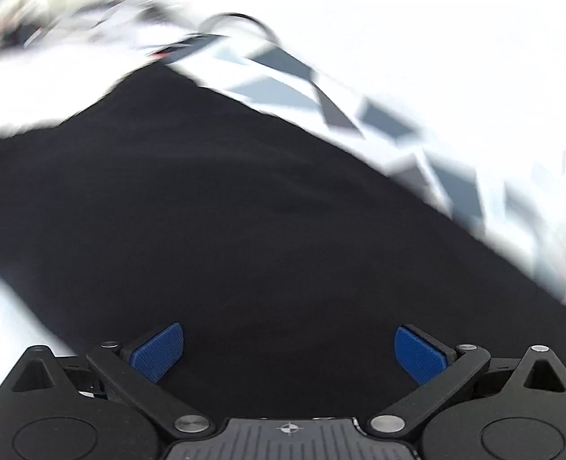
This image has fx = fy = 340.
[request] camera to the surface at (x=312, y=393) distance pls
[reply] In camera coordinates, the surface at (x=312, y=393) has a depth of 6.1 inches.
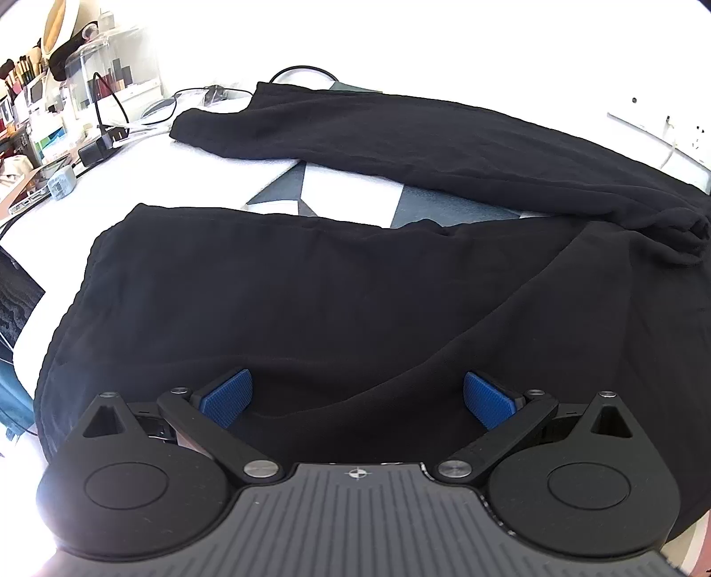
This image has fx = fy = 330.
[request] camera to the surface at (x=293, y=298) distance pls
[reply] In camera coordinates, the surface at (x=293, y=298) has a depth of 7.4 inches.
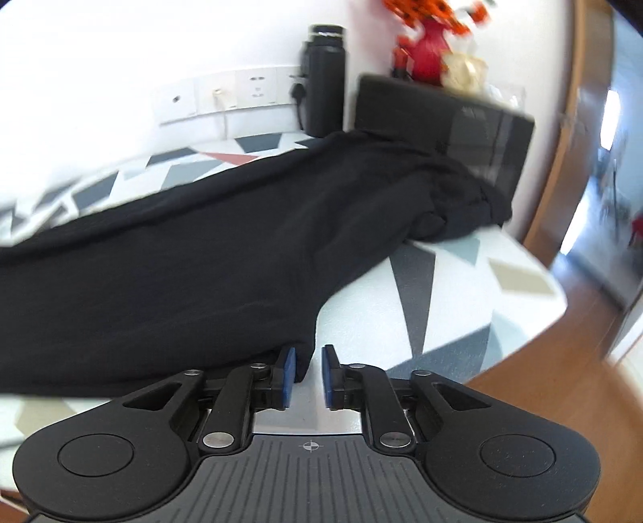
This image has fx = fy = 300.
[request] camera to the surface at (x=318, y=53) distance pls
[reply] In camera coordinates, the surface at (x=318, y=53) has a depth of 17.4 inches.
